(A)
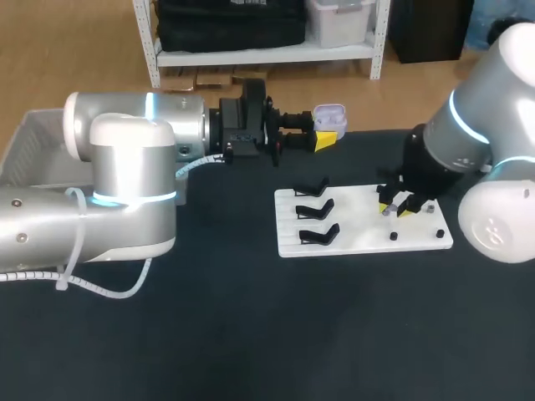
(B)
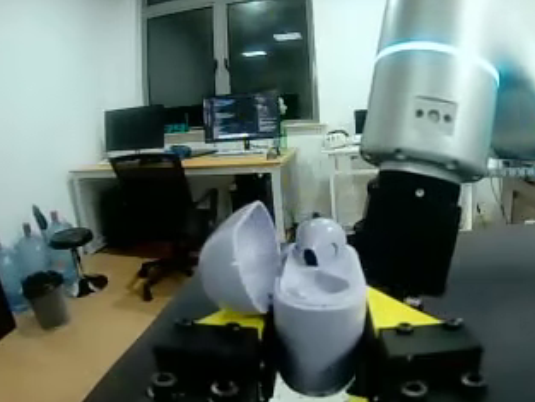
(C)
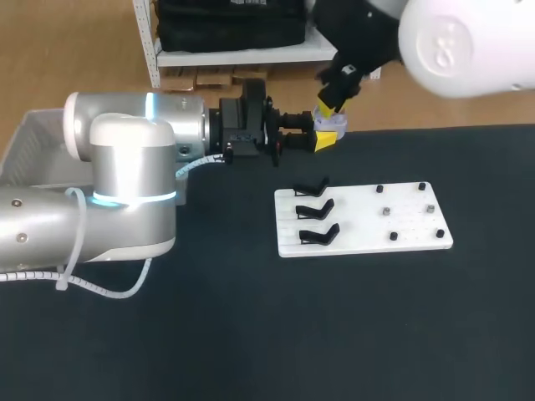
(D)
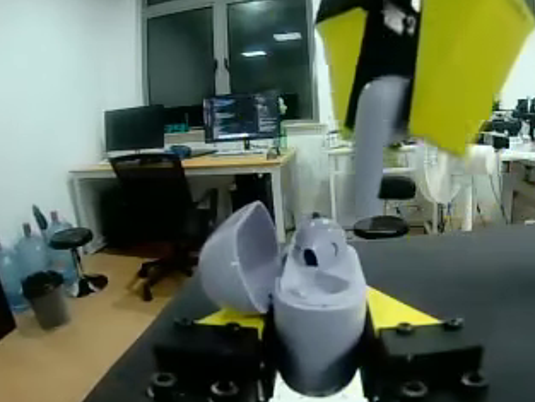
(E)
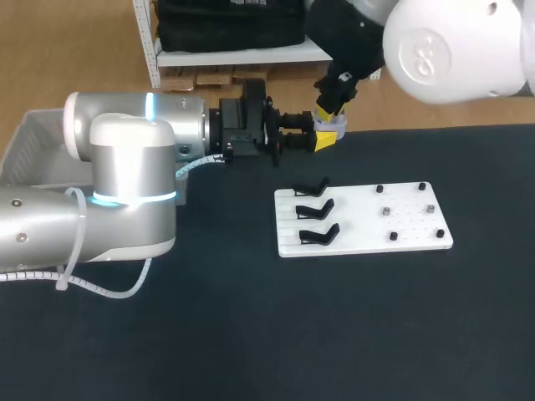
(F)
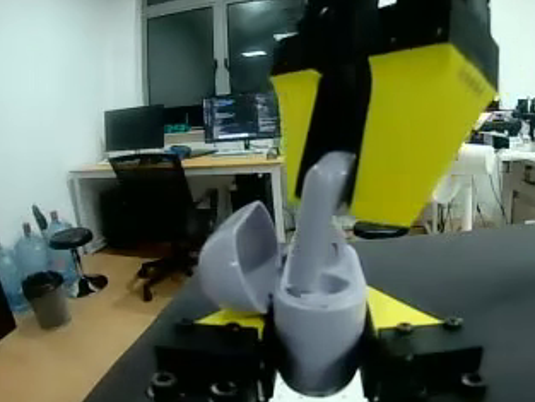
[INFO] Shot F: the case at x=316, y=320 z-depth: 0.08 m
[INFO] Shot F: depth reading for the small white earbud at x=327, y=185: 0.08 m
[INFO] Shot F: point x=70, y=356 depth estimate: 1.44 m
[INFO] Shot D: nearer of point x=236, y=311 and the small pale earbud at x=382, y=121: The small pale earbud at x=382, y=121
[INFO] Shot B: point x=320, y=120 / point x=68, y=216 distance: 2.13 m
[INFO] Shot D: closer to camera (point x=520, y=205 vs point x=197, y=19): Point x=520, y=205
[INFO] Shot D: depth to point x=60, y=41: 2.25 m
